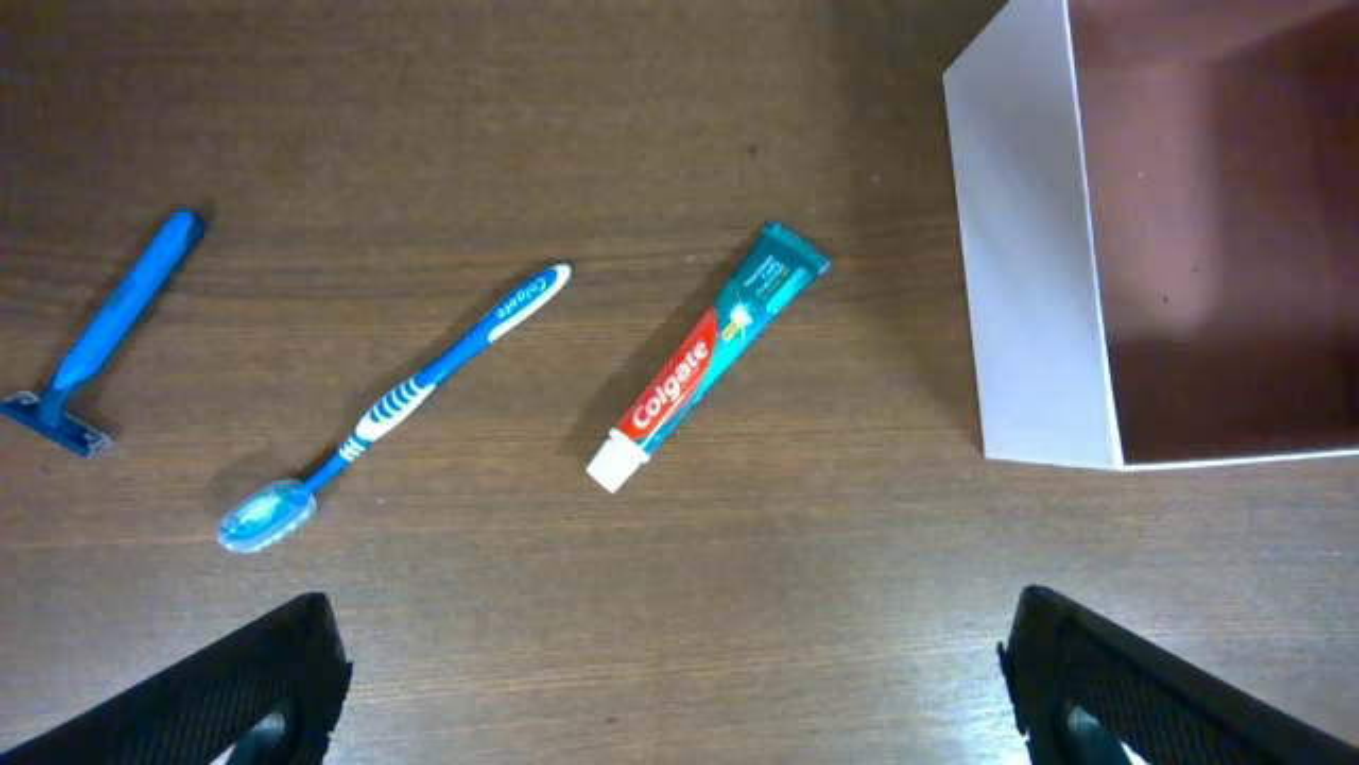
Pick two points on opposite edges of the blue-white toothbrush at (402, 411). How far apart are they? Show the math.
Physical size ≈ 17.9 cm
Edge pixels: (228, 547), (563, 286)
Apparent size = √((563 - 228)² + (547 - 286)²) = 425 px
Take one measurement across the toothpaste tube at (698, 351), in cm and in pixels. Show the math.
Physical size ≈ 14.4 cm
Edge pixels: (588, 470), (803, 240)
Apparent size = √((803 - 588)² + (470 - 240)²) = 315 px
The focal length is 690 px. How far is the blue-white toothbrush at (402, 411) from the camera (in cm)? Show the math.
Distance from the camera = focal length × physical size / apparent size = 690 × 17.9 / 425 = 29.1 cm
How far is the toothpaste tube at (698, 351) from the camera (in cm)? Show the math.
Distance from the camera = focal length × physical size / apparent size = 690 × 14.4 / 315 = 31.5 cm
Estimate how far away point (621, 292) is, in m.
0.321
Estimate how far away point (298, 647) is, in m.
0.084
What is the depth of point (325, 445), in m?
0.308
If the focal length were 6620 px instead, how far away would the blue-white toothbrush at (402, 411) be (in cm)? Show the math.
Distance from the camera = focal length × physical size / apparent size = 6620 × 17.9 / 425 = 278.8 cm
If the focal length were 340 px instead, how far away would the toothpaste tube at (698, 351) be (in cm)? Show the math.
Distance from the camera = focal length × physical size / apparent size = 340 × 14.4 / 315 = 15.5 cm
